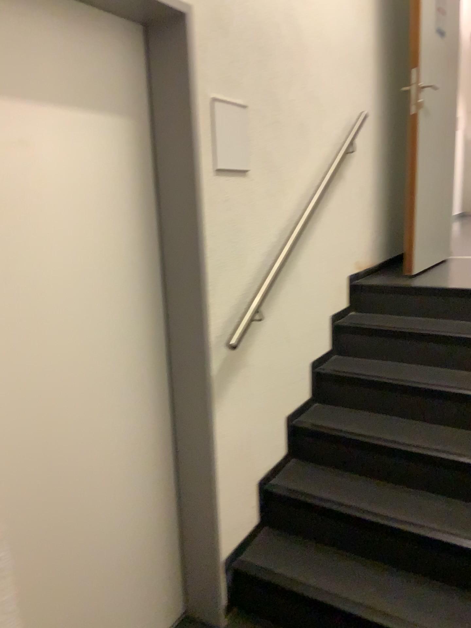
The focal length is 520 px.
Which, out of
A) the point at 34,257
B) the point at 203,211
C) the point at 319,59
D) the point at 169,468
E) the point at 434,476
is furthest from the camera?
the point at 319,59

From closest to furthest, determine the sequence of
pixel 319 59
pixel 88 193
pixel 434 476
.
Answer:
pixel 88 193 → pixel 434 476 → pixel 319 59

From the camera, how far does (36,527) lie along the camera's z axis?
4.35 ft

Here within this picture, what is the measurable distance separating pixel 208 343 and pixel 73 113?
80cm

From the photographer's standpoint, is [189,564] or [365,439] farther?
[365,439]

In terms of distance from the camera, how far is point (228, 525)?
6.30 feet

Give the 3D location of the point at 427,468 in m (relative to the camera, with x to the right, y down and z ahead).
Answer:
(0.75, 0.63, 2.02)

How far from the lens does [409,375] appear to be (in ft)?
7.65

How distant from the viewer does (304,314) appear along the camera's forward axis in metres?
2.42

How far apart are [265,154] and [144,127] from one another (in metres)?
0.55

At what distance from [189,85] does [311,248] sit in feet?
3.63

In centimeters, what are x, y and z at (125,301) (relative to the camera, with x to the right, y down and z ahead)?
(-33, -2, 157)

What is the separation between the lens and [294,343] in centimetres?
234

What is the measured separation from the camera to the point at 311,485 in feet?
6.86

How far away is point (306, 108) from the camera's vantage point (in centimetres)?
228

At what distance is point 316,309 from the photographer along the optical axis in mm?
2547

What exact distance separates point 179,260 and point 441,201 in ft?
8.49

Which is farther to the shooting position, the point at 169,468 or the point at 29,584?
the point at 169,468

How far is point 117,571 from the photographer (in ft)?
5.31

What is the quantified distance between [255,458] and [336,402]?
55 centimetres

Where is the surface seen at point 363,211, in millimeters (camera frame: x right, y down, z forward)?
(758, -567, 3068)

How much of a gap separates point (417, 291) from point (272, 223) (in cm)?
113

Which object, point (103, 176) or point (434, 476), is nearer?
point (103, 176)
